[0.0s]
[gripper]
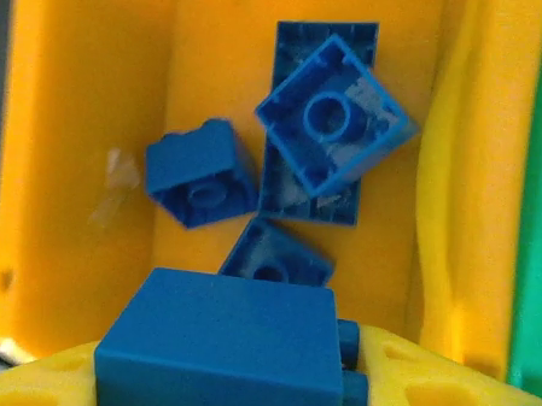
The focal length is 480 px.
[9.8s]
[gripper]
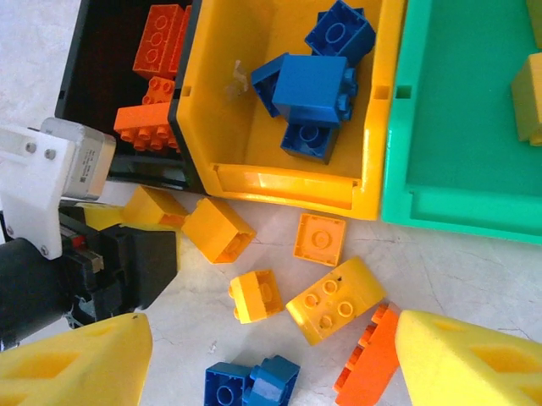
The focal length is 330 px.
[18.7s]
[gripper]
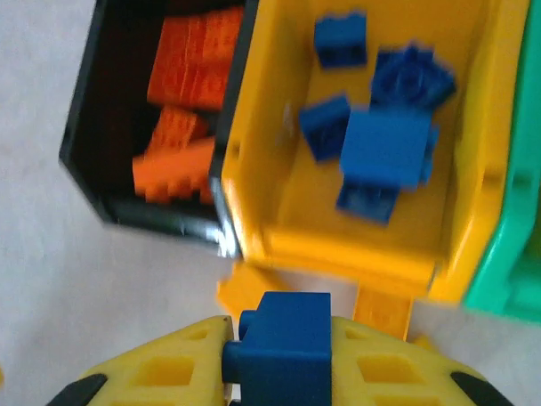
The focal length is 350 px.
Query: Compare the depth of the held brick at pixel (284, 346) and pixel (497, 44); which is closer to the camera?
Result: The held brick at pixel (284, 346).
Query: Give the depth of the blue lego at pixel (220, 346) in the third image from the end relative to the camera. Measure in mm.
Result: 76 millimetres.
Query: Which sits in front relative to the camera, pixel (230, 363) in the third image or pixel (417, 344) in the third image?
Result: Pixel (230, 363) in the third image.
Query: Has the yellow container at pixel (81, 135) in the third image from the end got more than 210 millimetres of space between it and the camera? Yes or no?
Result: No.
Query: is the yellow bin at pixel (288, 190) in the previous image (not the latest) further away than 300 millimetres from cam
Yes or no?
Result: No.
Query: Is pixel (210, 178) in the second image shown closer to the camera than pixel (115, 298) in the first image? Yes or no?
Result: No.
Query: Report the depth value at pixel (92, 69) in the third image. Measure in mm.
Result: 223 millimetres.
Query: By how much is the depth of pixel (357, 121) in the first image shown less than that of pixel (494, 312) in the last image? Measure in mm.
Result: 38 millimetres.
